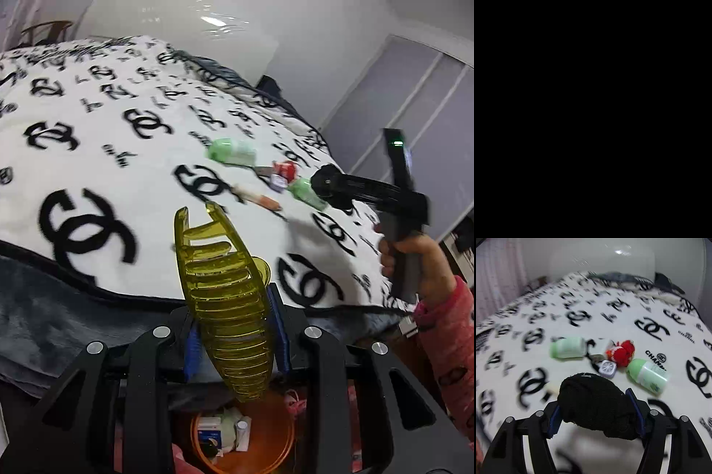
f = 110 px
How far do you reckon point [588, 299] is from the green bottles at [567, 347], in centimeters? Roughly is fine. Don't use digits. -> thirty-eight centimetres
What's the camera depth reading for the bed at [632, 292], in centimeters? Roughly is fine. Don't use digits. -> fifty-six centimetres
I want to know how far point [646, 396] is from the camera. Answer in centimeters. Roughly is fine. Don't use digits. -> eighteen centimetres
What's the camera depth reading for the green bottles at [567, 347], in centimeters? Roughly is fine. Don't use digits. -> twenty-four centimetres
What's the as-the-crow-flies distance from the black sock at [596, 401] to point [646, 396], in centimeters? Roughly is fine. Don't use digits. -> thirteen centimetres
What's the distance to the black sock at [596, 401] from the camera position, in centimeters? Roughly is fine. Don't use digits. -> nine centimetres
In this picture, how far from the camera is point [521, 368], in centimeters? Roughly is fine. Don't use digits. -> twenty-six centimetres
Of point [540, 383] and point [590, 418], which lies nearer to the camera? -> point [590, 418]
